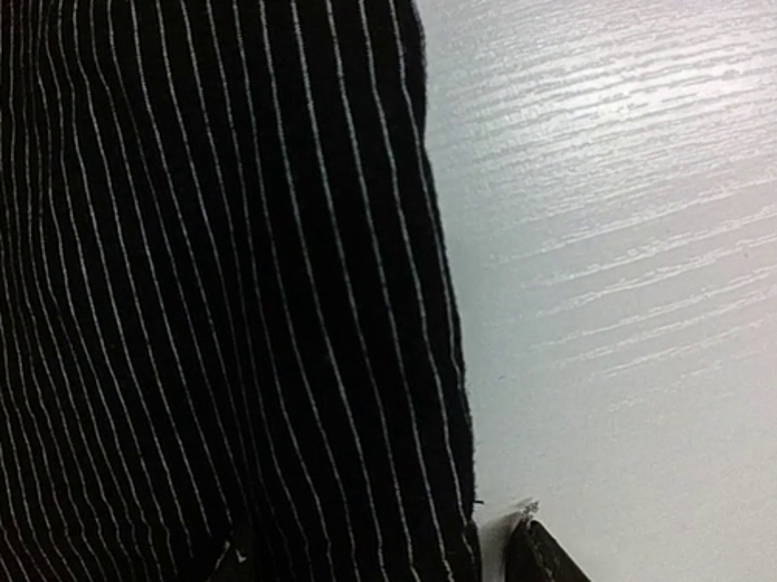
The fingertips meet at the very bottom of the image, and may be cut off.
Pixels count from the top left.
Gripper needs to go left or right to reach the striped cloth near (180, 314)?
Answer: Left.
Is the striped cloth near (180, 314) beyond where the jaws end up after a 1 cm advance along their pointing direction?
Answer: Yep.
